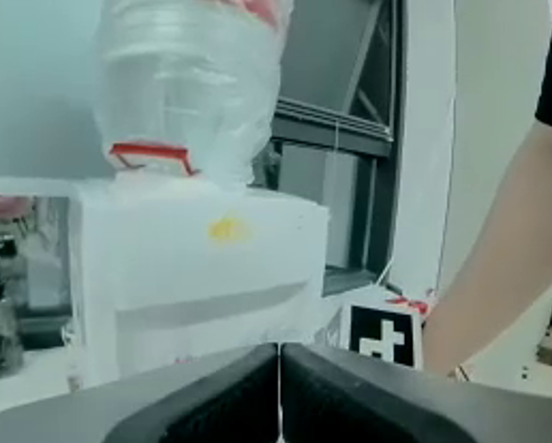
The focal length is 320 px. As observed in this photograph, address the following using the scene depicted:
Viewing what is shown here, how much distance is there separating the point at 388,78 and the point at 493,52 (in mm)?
512

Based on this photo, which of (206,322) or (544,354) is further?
(544,354)

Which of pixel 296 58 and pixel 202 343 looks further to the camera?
pixel 296 58

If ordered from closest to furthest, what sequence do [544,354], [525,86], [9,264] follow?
[9,264]
[525,86]
[544,354]

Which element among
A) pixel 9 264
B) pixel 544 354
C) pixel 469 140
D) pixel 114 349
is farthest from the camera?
pixel 544 354

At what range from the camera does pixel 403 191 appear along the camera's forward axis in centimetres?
148.3

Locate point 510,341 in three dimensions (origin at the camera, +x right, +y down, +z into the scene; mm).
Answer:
(991, 531, 1171)

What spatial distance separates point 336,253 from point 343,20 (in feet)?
4.014

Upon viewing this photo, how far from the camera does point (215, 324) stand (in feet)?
1.303

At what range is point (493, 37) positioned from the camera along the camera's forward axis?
108.5 cm

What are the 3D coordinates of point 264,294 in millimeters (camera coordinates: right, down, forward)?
(-15, 94, 411)

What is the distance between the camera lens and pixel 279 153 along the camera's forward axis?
1532 millimetres

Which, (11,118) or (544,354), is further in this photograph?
(544,354)

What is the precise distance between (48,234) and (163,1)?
2.966ft

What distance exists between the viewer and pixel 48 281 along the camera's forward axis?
940 mm

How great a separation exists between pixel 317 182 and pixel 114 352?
5.050 ft

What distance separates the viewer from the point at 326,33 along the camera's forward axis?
4.411ft

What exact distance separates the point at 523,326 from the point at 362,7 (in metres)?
1.725

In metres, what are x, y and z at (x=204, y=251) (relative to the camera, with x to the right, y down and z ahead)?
(-0.077, 0.033, 0.342)

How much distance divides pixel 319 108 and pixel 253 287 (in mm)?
995

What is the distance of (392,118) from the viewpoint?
1.467m

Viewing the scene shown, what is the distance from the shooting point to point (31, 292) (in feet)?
2.985

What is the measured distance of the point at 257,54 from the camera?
0.385 m
